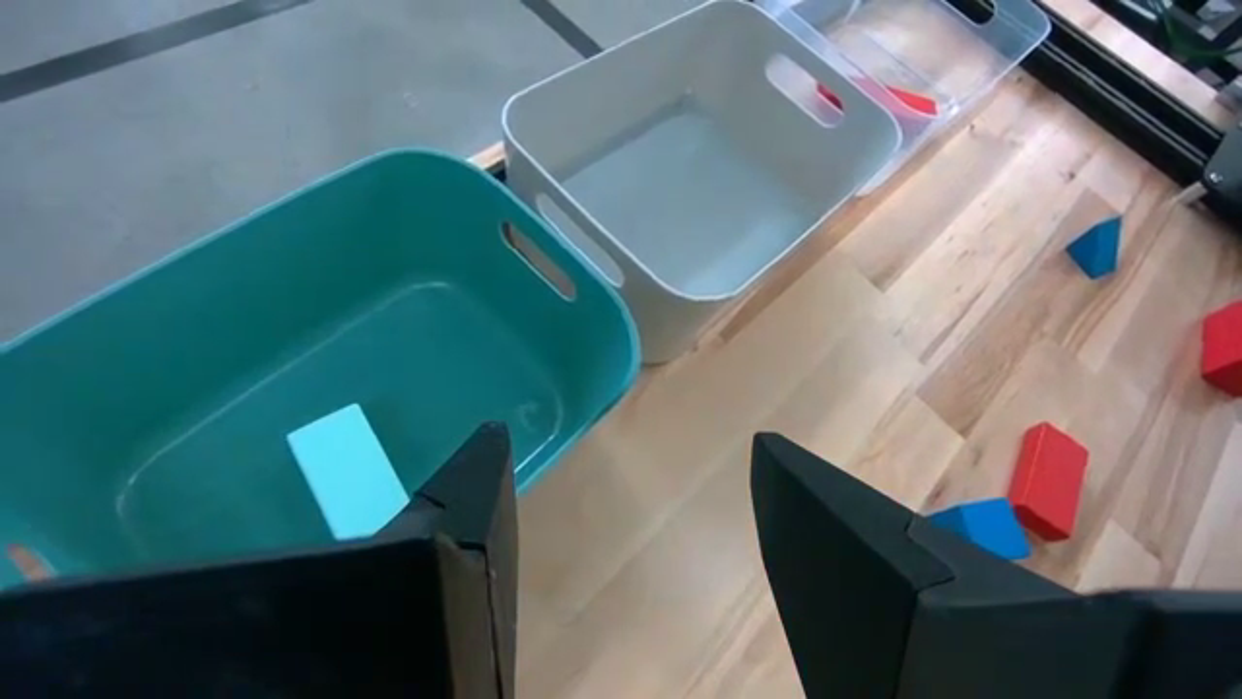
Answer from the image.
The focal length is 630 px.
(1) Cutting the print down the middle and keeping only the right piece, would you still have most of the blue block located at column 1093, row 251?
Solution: yes
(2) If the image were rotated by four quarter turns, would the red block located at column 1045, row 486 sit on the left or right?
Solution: right
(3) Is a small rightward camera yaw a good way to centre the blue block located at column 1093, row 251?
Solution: yes
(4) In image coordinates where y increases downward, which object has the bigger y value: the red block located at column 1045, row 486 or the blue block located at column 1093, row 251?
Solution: the red block
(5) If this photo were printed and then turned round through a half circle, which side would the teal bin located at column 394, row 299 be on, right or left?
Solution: right
